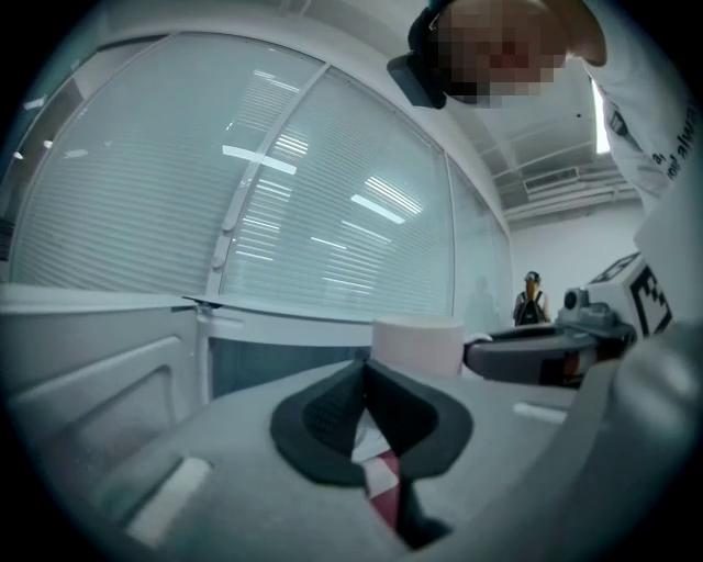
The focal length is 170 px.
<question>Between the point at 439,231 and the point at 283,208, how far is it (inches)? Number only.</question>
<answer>39.3</answer>
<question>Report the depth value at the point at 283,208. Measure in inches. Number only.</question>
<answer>21.3</answer>
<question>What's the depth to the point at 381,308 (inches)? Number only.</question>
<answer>29.5</answer>
